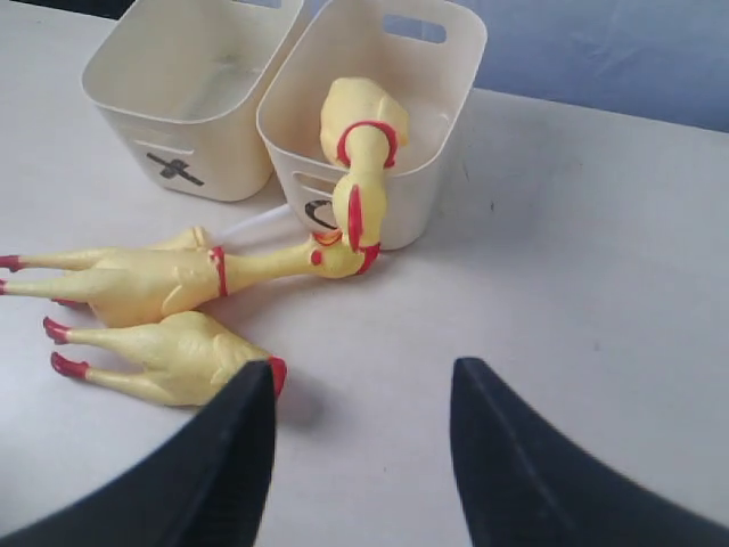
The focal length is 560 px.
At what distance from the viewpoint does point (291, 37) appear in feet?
1.907

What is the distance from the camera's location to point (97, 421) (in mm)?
524

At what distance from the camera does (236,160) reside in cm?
58.5

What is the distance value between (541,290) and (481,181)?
0.151 m

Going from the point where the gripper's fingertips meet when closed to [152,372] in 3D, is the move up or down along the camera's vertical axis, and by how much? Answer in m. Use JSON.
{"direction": "down", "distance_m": 0.073}

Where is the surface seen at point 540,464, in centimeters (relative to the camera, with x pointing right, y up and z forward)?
(2.4, -2.9, 7.7)

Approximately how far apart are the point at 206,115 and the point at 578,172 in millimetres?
464

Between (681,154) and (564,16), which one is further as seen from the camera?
(564,16)

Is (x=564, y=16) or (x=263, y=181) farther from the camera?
(x=564, y=16)

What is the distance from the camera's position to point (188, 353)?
1.534ft

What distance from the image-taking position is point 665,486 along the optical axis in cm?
47.2

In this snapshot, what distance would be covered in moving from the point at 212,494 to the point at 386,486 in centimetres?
44.3

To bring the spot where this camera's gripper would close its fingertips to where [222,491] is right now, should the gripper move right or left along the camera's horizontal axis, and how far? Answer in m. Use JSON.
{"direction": "left", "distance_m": 0.019}

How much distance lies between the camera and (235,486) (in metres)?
0.087

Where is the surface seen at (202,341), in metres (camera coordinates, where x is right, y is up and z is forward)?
(-0.135, -0.077, 0.474)

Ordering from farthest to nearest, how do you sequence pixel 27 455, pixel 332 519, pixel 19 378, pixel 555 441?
pixel 19 378 → pixel 27 455 → pixel 332 519 → pixel 555 441

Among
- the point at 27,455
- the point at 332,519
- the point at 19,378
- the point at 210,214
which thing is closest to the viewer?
the point at 332,519

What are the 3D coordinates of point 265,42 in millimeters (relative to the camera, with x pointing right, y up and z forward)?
(-125, 266, 727)

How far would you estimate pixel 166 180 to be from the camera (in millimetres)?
647

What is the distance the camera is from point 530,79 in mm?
852

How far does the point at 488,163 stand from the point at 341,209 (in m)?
0.335

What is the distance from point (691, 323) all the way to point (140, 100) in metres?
0.628

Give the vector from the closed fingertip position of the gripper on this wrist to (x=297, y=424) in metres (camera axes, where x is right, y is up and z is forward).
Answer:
(-0.059, -0.128, 0.393)

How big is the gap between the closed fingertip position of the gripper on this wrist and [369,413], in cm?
41.3

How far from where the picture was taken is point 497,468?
0.087 meters

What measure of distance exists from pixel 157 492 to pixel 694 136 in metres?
0.752

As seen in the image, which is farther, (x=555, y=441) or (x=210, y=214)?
(x=210, y=214)
